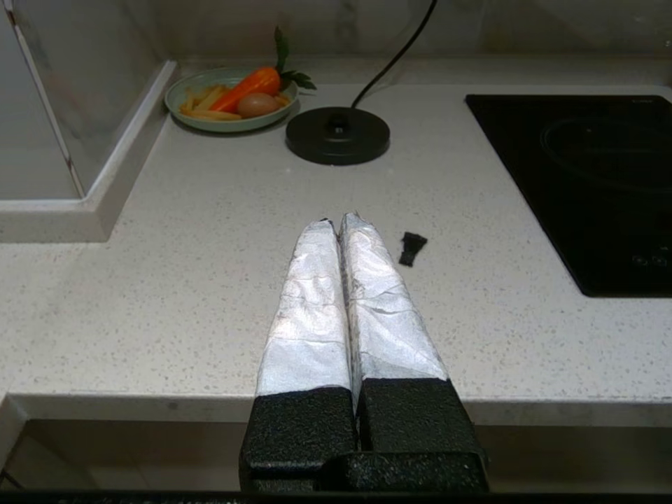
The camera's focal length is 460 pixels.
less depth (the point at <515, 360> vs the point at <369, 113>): The point at <515, 360>
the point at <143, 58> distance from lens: 61.2 centimetres
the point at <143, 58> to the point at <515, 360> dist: 59.0 centimetres
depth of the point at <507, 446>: 41.5 centimetres
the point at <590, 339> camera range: 40.1 centimetres
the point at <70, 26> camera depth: 41.0 centimetres
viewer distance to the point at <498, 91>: 77.1 centimetres
